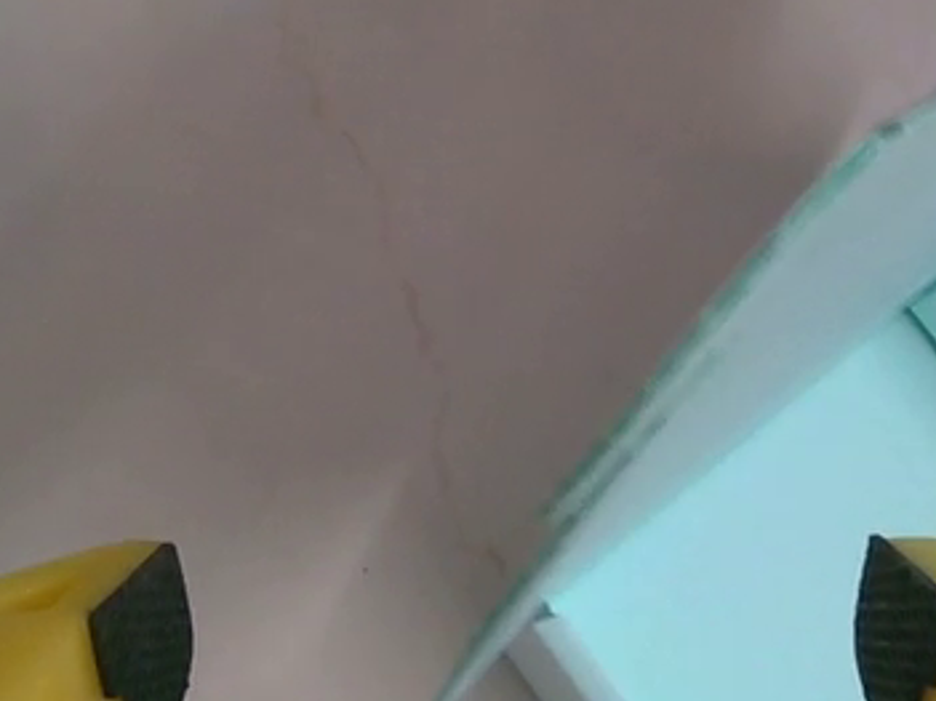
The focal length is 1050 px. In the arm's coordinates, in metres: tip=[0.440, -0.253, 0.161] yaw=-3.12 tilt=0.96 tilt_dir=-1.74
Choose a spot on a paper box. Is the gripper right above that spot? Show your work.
Paper box: pixel (884, 379)
Where the gripper would land: (352, 689)
Gap right in the picture ≈ 0.136 m
Gap up in the picture ≈ 0.075 m
Picture right, in the arm's axes = (cos(yaw), sin(yaw)) = (cos(-3.12), sin(-3.12)) = (-1.000, -0.022)
Picture up, in the arm's axes = (-sin(yaw), cos(yaw)) = (0.022, -1.000)
Move = gap right × picture right + gap up × picture up = 0.136 × (-1.000, -0.022) + 0.075 × (0.022, -1.000) = (-0.134, -0.078) m
Goal = tip + move = (0.440, -0.253) + (-0.134, -0.078) = (0.306, -0.331) m
Length of the move = √((-0.134)² + (-0.078)²) = 0.155 m
Lined up (within 0.02 m)? 0.155 ≥ 0.02, so no
